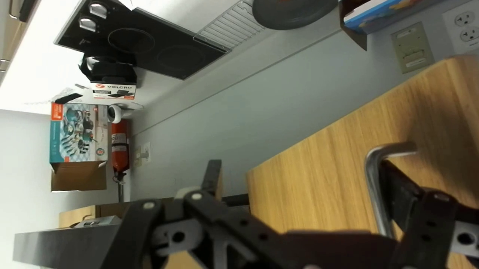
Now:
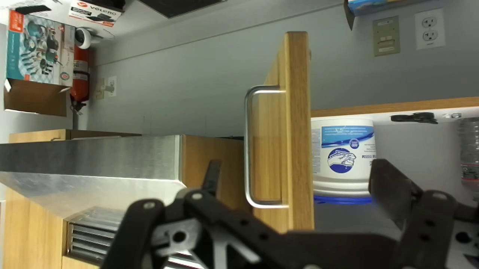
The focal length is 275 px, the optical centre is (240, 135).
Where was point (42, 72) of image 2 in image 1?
[80, 152]
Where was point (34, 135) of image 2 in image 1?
[74, 213]
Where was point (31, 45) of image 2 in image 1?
[70, 129]
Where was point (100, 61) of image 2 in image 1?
[136, 131]
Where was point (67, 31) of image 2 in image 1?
[100, 110]
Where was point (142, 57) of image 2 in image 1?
[167, 120]
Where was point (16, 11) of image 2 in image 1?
[56, 102]
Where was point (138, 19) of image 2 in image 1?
[158, 87]
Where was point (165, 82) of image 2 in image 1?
[189, 141]
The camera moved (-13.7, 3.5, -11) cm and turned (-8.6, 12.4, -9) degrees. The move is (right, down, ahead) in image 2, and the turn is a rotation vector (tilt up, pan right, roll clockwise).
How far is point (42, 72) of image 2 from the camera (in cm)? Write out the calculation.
Same point in image 1: (80, 152)
Lens distortion: small
Without the rotation = (80, 152) rotated by (8.6, -12.4, 9) degrees = (-12, 75)
Parallax in x = -12 - 42 = -54 px
Pixels from centre = -12 - 240 = -252 px
Depth = (focal length * move right - pixels from centre * move ahead) / parallax = (275 * (-13.7) - (-252) * (-11)) / (-54) = (-3767.5 - 2772) / (-54) = -6539.5 / (-54) = 121.1 cm
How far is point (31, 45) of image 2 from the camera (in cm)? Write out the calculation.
Same point in image 1: (70, 129)
Lens distortion: small
Without the rotation = (70, 129) rotated by (8.6, -12.4, 9) degrees = (-25, 44)
Parallax in x = -25 - 31 = -56 px
Pixels from centre = -25 - 240 = -265 px
Depth = (focal length * move right - pixels from centre * move ahead) / parallax = (275 * (-13.7) - (-265) * (-11)) / (-56) = (-3767.5 - 2915) / (-56) = -6682.5 / (-56) = 119.3 cm
